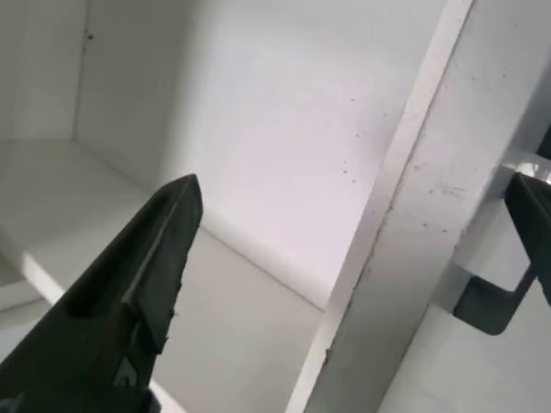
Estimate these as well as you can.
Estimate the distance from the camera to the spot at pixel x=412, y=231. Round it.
Seen from the camera, the spot at pixel x=412, y=231 lies at a depth of 10 centimetres.
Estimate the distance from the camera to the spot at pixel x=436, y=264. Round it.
Seen from the camera, the spot at pixel x=436, y=264 lies at a depth of 10 centimetres.
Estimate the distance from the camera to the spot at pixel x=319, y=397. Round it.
Seen from the camera, the spot at pixel x=319, y=397 lies at a depth of 13 centimetres.
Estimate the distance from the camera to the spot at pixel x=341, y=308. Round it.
Seen from the camera, the spot at pixel x=341, y=308 lies at a depth of 12 centimetres.
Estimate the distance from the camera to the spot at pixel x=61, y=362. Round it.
Seen from the camera, the spot at pixel x=61, y=362 lies at a depth of 7 centimetres.
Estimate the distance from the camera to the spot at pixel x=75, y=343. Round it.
Seen from the camera, the spot at pixel x=75, y=343 lies at a depth of 8 centimetres.
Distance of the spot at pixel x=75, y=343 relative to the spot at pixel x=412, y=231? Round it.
The 3D distance between the spot at pixel x=412, y=231 and the spot at pixel x=75, y=343 comes to 8 centimetres.
